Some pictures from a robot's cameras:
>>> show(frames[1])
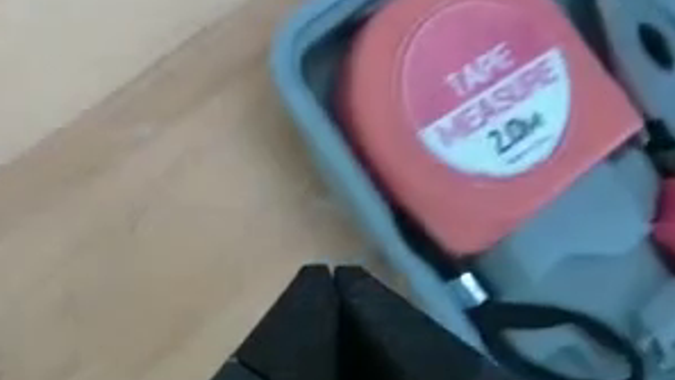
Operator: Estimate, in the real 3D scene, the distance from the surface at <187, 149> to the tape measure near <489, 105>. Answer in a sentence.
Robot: The real-world distance between the surface at <187, 149> and the tape measure near <489, 105> is approximately 7.2 centimeters.
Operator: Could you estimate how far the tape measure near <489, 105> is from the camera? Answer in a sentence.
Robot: The tape measure near <489, 105> lies at roughly 17.5 centimeters from the camera.
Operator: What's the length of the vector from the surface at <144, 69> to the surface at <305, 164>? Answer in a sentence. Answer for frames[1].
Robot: Going straight from the surface at <144, 69> to the surface at <305, 164> covers 4.6 centimeters.
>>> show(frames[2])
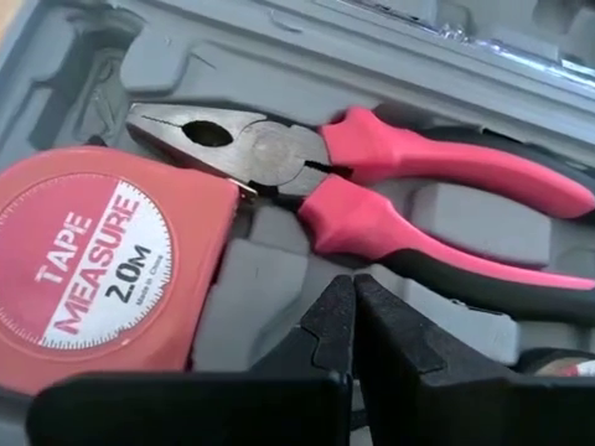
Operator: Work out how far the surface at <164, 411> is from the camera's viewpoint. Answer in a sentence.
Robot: The surface at <164, 411> appears at a camera distance of 3.6 centimeters.
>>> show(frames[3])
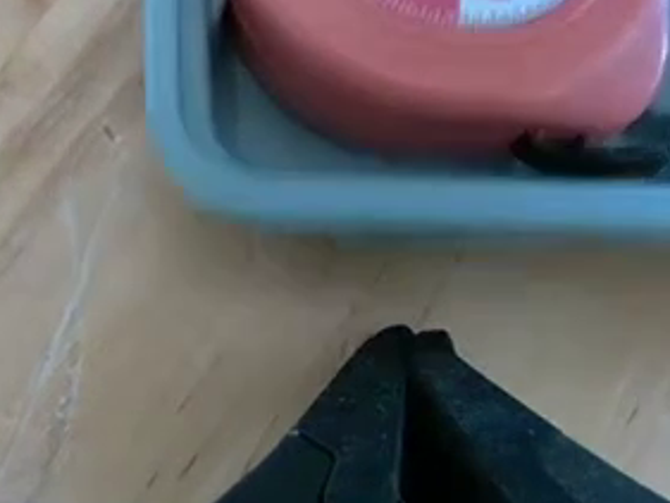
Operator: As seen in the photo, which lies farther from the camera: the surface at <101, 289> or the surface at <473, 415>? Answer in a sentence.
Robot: Comparing how far the surface at <101, 289> and the surface at <473, 415> are from the camera, the farther is the surface at <101, 289>.
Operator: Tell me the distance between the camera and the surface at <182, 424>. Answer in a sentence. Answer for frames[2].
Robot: The depth of the surface at <182, 424> is 3.6 centimeters.
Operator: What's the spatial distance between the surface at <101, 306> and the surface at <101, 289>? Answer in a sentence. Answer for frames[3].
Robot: The distance from the surface at <101, 306> to the surface at <101, 289> is 0.2 centimeters.
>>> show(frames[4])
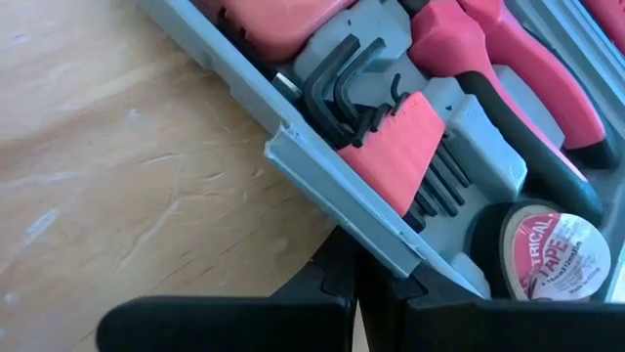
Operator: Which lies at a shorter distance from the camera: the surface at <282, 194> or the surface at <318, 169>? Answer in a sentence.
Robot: Between the surface at <282, 194> and the surface at <318, 169>, the one more in the foreground is the surface at <318, 169>.
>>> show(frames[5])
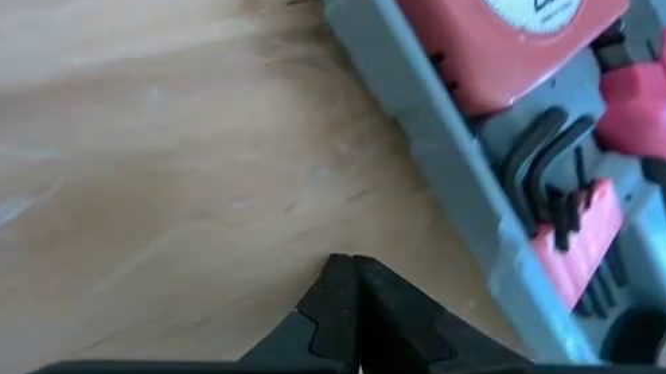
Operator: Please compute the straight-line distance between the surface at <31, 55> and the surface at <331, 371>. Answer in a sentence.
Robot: The direct distance between the surface at <31, 55> and the surface at <331, 371> works out to 8.4 centimeters.
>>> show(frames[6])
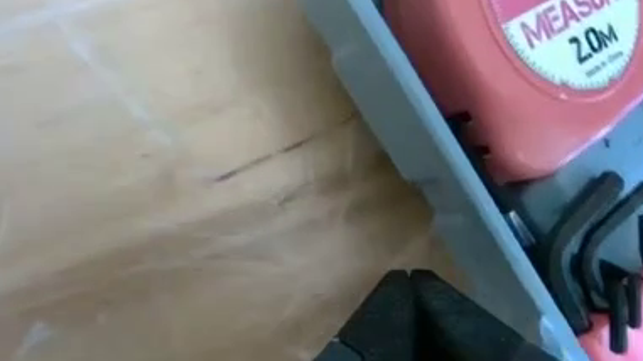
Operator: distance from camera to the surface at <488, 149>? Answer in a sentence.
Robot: From where the picture was taken, the surface at <488, 149> is about 10.0 centimeters away.
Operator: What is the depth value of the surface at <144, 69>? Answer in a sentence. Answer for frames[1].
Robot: The distance from the camera to the surface at <144, 69> is 17.5 centimeters.
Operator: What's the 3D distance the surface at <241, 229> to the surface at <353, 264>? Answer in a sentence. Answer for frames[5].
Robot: Measured point to point, the surface at <241, 229> and the surface at <353, 264> are 2.6 centimeters apart.
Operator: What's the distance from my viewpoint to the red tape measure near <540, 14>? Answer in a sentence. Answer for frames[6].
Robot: Relative to the camera, the red tape measure near <540, 14> sits at a depth of 9.9 centimeters.
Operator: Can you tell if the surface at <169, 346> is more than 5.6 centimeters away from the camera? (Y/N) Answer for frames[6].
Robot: Y
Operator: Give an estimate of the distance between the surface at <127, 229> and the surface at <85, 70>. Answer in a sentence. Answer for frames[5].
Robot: A string stretched from the surface at <127, 229> to the surface at <85, 70> would measure 3.3 centimeters.
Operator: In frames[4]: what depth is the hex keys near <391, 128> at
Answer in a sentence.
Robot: The camera sees the hex keys near <391, 128> at a depth of 9.1 centimeters.
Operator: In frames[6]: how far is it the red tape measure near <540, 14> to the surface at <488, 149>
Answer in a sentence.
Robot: Measured point to point, the red tape measure near <540, 14> and the surface at <488, 149> are 2.7 centimeters apart.
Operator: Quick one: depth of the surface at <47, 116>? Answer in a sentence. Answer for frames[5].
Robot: By my estimate, the surface at <47, 116> is 8.1 centimeters from the camera.
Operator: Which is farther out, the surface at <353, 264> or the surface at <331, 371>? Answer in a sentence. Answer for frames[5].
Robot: Between the surface at <353, 264> and the surface at <331, 371>, the greater distance from the camera belongs to the surface at <353, 264>.
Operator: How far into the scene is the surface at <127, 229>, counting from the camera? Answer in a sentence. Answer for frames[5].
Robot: Relative to the camera, the surface at <127, 229> sits at a depth of 8.7 centimeters.
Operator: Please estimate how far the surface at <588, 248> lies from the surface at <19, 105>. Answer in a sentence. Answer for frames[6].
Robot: The distance separating the surface at <588, 248> and the surface at <19, 105> is roughly 10.6 centimeters.
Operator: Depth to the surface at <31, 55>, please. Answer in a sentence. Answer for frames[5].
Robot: The range from the camera to the surface at <31, 55> is 8.0 centimeters.
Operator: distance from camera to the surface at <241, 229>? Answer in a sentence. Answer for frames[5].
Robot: From where the picture was taken, the surface at <241, 229> is about 9.8 centimeters away.
